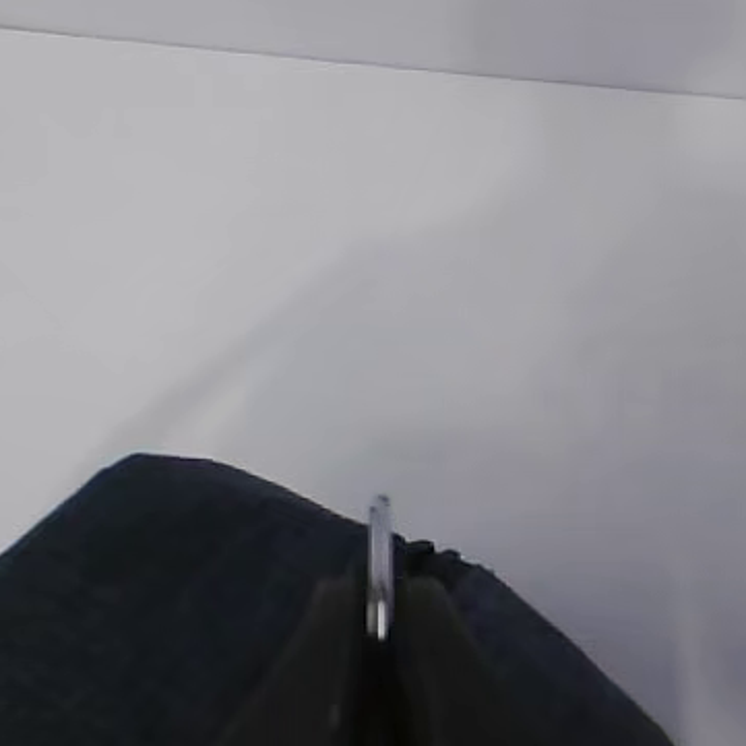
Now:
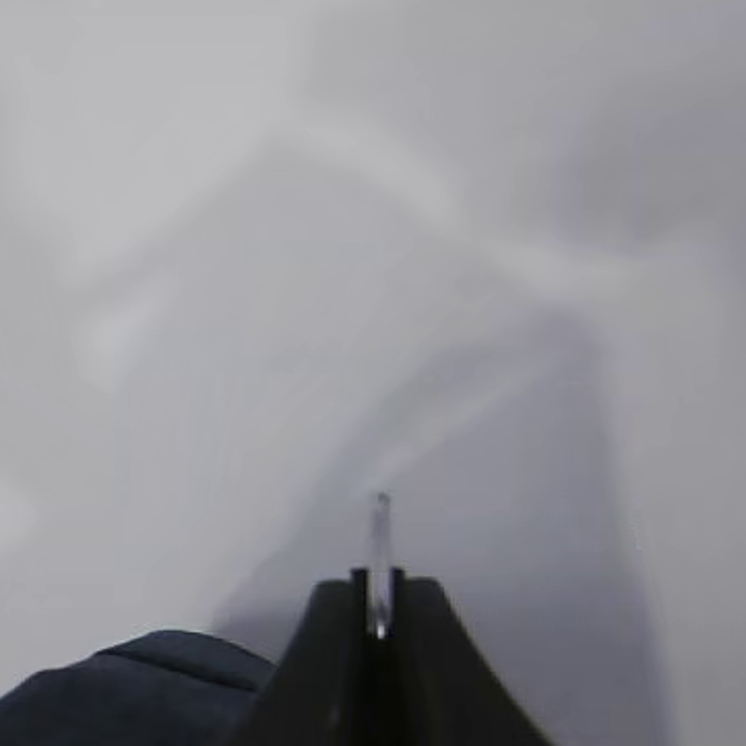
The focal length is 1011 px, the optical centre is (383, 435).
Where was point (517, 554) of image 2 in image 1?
[540, 600]
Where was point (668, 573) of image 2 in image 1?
[656, 629]
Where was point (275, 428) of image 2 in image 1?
[358, 478]
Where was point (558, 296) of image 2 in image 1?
[596, 418]
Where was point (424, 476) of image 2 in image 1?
[474, 531]
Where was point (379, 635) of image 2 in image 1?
on the gripper
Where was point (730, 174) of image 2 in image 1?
[730, 357]
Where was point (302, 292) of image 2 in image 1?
[396, 382]
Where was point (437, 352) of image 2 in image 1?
[496, 442]
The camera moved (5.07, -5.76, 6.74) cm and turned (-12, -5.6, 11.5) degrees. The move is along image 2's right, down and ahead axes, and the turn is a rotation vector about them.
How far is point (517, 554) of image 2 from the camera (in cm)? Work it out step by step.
In image 1: (540, 600)
Lens distortion: small
Without the rotation = (540, 600) rotated by (12, 5.6, -11.5) degrees = (650, 344)
Shift in y = 344 - 554 = -210 px
Pixels from centre = 344 - 435 = -91 px
Depth = (focal length * move down - pixels from centre * move ahead) / shift = (1011 * (-5.76) - (-91) * 6.74) / (-210) = (-5823.36 - (-613.34)) / (-210) = -5210.02 / (-210) = 24.8 cm
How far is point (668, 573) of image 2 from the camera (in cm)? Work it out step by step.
In image 1: (656, 629)
Lens distortion: small
Without the rotation = (656, 629) rotated by (12, 5.6, -11.5) degrees = (774, 350)
Shift in y = 350 - 573 = -223 px
Pixels from centre = 350 - 435 = -85 px
Depth = (focal length * move down - pixels from centre * move ahead) / shift = (1011 * (-5.76) - (-85) * 6.74) / (-223) = (-5823.36 - (-572.9)) / (-223) = -5250.46 / (-223) = 23.5 cm
